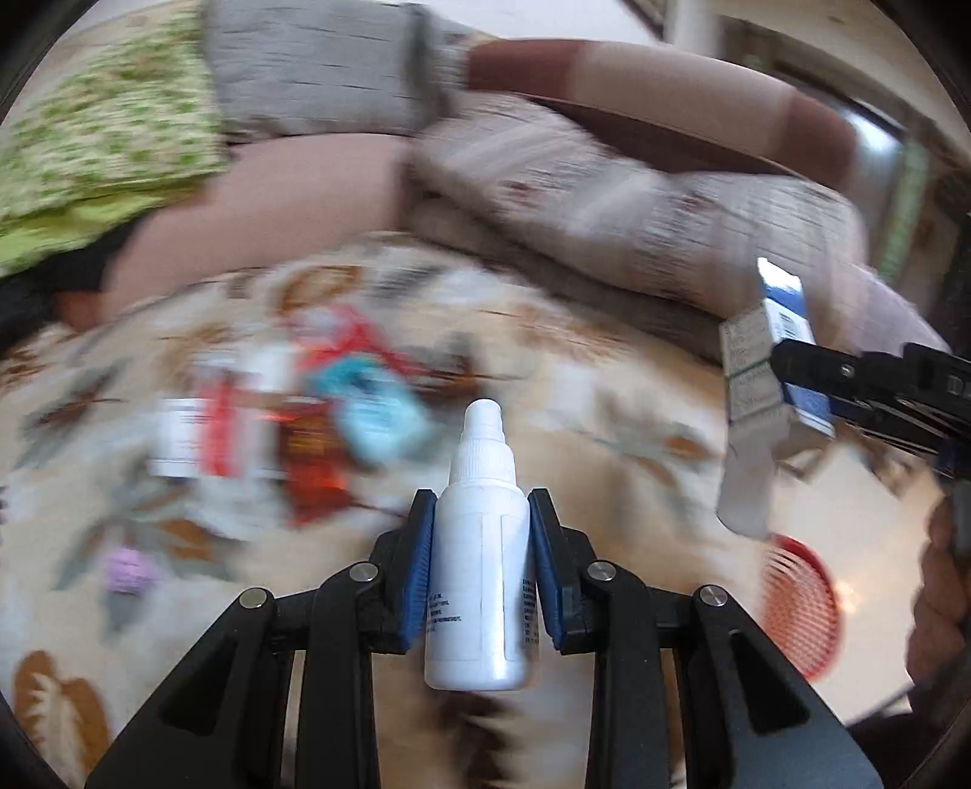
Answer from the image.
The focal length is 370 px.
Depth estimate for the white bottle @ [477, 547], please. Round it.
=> Depth: 9 cm.
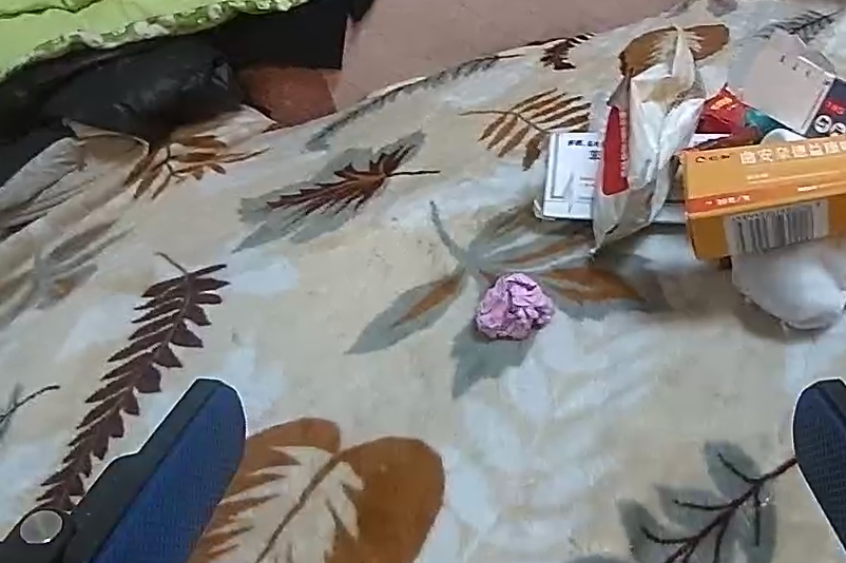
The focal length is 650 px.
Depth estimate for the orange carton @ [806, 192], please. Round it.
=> Depth: 24 cm.
